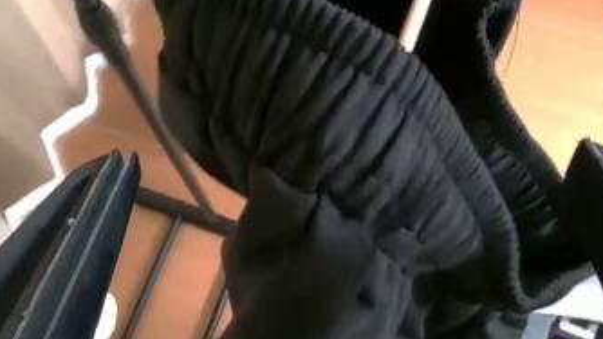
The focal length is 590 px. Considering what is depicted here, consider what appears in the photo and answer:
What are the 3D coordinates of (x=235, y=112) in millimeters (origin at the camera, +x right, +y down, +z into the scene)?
(-17, -15, 157)

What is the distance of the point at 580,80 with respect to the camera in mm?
1462

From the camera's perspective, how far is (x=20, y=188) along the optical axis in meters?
1.256

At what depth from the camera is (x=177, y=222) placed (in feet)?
4.321

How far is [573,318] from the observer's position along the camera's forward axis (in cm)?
101.8

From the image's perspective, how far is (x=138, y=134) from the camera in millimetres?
1409

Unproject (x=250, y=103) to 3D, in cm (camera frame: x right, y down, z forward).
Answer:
(-1.4, -1.8, 15.6)

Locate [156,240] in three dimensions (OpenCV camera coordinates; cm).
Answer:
(-32.6, 15.9, 131.5)

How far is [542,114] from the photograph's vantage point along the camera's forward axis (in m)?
1.434

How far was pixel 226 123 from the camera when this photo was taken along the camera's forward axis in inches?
6.22

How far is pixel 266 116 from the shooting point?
161mm

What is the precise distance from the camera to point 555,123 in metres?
1.423

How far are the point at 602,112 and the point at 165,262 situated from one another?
1101 millimetres
